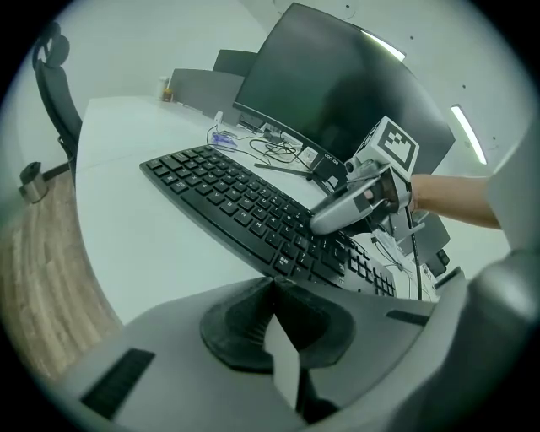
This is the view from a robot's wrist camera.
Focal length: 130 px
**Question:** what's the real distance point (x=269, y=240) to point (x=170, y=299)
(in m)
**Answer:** 0.098 metres

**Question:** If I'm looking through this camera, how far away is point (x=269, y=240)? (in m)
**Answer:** 0.126 metres

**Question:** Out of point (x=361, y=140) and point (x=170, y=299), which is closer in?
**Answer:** Point (x=170, y=299)

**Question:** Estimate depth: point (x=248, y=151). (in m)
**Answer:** 0.382 metres

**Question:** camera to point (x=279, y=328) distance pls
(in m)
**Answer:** 0.102 metres

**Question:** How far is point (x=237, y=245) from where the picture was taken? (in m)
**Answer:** 0.114 metres

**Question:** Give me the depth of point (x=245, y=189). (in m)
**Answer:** 0.166 metres

